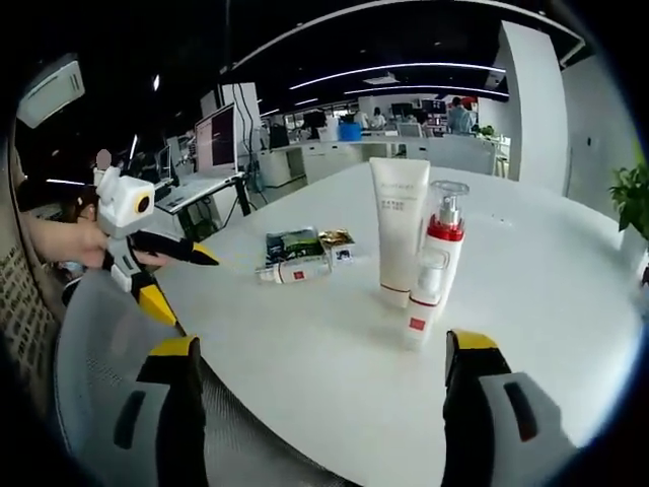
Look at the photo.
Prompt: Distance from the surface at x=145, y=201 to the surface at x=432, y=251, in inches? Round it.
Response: 12 in

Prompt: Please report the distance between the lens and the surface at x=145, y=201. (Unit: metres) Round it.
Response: 0.19 m

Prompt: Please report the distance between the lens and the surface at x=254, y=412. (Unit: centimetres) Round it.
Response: 16 cm

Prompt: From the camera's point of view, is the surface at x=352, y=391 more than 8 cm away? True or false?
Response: true

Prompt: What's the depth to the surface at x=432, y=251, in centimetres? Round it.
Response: 16 cm

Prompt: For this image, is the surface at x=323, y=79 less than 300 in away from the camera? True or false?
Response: true

